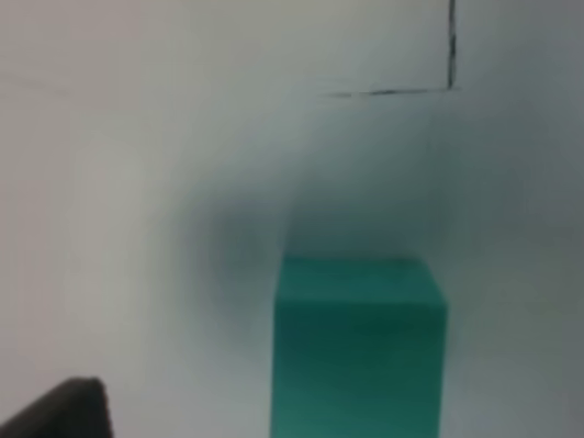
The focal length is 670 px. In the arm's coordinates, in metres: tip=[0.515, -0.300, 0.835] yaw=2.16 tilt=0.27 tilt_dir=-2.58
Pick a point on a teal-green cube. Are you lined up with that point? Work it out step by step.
Teal-green cube: at (359, 328)
Spot straight below the gripper: (360, 355)
Gap right in the image ≈ 0.000 m
Gap up in the image ≈ 0.006 m
Image right, in the arm's axes = (cos(yaw), sin(yaw)) = (cos(2.16), sin(2.16)) = (-0.556, 0.831)
Image up, in the arm's axes = (-sin(yaw), cos(yaw)) = (-0.831, -0.556)
Move = gap right × image right + gap up × image up = 0.000 × (-0.556, 0.831) + 0.006 × (-0.831, -0.556) = (-0.005, -0.003) m
Goal = tip + move = (0.515, -0.300) + (-0.005, -0.003) = (0.510, -0.303) m
Distance to move = √((-0.005)² + (-0.003)²) = 0.006 m
Lined up (within 0.02 m)? 0.006 < 0.02, so yes
